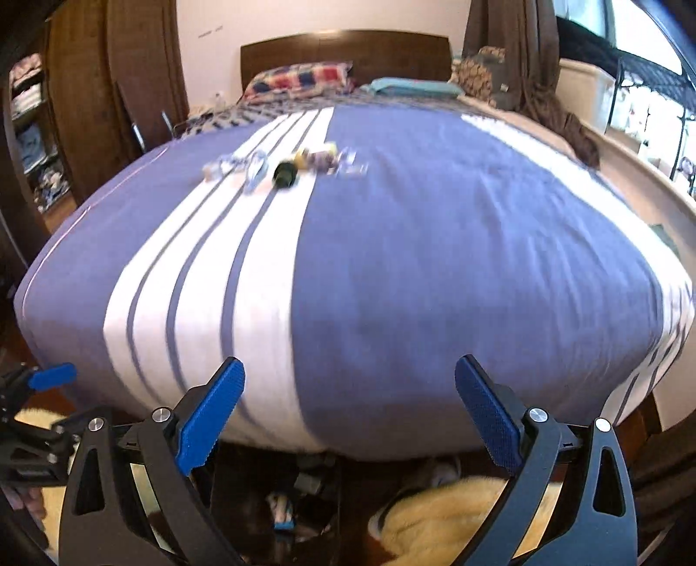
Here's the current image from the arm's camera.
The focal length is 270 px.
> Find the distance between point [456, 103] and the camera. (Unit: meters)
Close to 1.049 meters.
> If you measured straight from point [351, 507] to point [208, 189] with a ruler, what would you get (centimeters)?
I'd say 62.5 centimeters.
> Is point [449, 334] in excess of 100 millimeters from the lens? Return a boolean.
True
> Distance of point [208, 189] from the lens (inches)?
Its depth is about 13.2 inches.
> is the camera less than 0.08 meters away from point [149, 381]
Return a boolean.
False
